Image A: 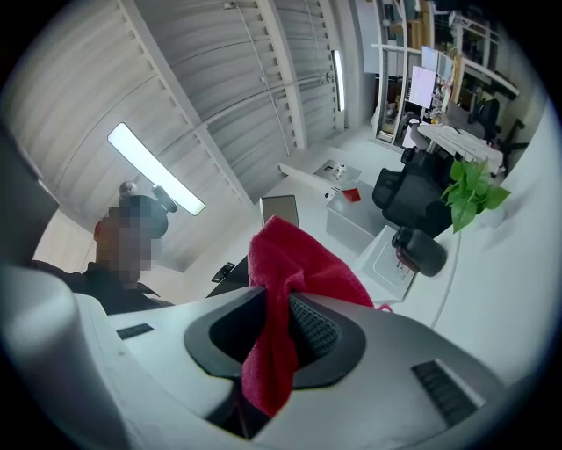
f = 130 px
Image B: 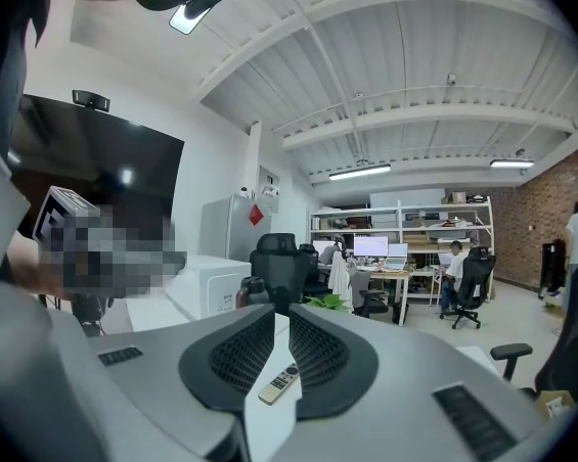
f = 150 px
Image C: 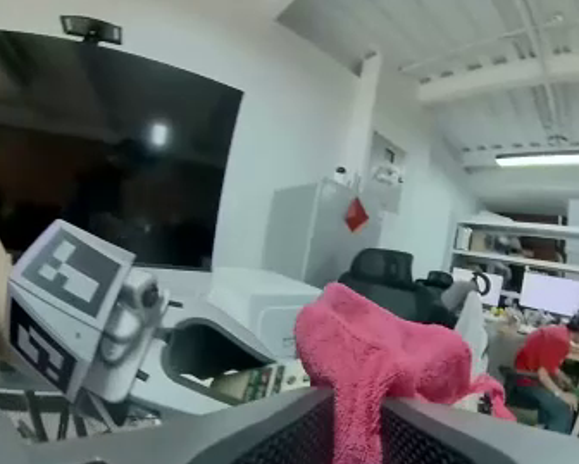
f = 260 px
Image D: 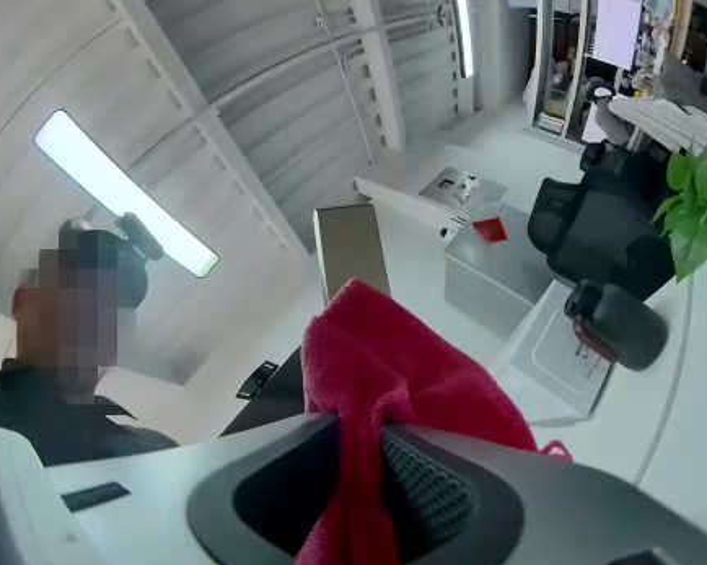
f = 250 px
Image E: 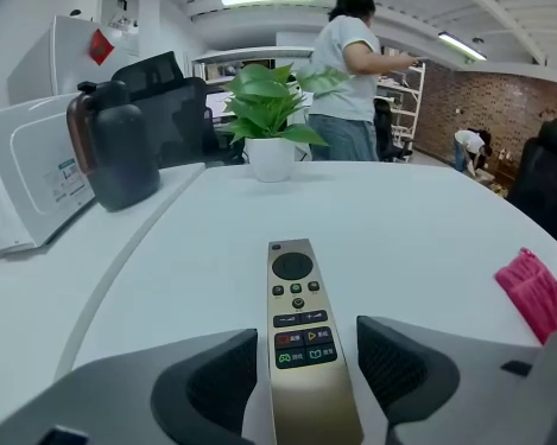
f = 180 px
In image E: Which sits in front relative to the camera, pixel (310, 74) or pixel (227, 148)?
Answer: pixel (310, 74)
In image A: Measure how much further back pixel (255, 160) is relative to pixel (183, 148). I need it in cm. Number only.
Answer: 79
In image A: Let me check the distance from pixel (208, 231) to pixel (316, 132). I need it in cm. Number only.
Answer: 303
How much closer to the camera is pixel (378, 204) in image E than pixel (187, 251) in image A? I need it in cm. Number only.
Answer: 180
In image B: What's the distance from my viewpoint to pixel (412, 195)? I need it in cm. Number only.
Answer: 345
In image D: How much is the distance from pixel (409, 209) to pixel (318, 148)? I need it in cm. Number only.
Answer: 97
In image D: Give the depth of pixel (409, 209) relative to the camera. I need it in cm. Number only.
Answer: 216
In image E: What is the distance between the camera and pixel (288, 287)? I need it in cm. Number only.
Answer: 13
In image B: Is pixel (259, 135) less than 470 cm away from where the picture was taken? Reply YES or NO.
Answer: YES
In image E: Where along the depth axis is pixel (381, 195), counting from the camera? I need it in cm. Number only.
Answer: 28
